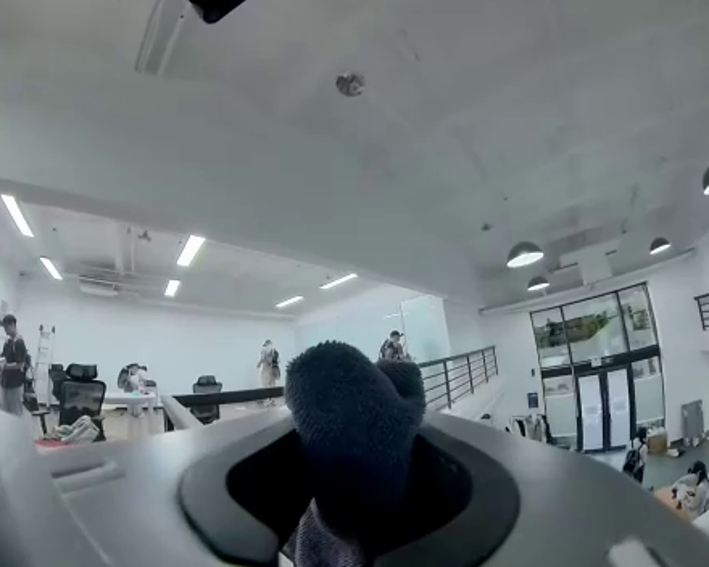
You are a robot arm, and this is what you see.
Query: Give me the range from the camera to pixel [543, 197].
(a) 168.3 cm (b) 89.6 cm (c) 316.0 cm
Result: c
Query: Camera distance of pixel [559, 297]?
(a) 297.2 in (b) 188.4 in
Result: b
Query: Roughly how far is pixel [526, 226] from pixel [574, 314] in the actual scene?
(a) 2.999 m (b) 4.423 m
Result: a
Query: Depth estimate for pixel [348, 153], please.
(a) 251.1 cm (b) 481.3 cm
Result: a
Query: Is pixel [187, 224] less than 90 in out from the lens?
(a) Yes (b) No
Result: a
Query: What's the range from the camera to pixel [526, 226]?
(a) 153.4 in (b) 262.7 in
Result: a
